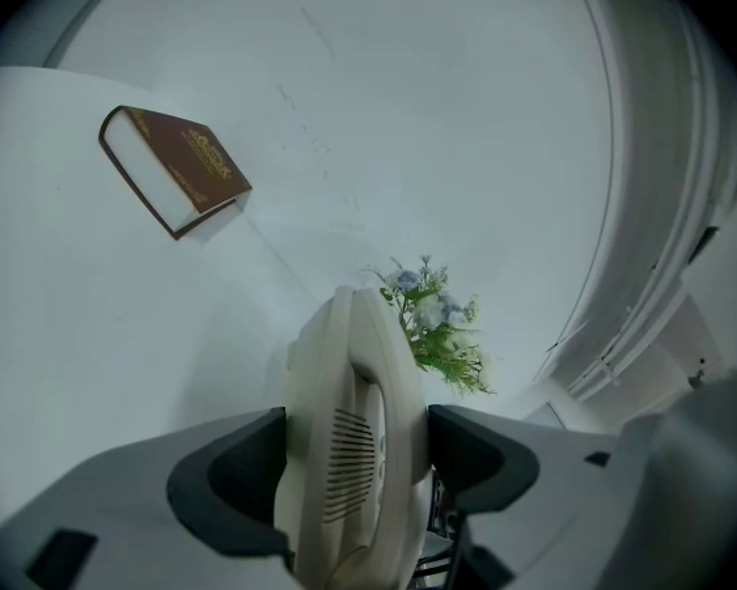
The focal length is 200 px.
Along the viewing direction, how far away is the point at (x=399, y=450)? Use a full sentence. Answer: The point at (x=399, y=450) lies at roughly 7.8 centimeters from the camera.
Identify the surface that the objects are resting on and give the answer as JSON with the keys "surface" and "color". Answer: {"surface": "tabletop", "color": "white"}
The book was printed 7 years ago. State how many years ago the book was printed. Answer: The book was printed 7 years ago.
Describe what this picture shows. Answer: A gripper's dark-tipped jaws are around an off-white plastic object with a row of slots, with a thick hardcover book and a bunch of flowers on a white surface beyond it.
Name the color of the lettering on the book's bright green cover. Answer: The cover is brown; its lettering is gold.
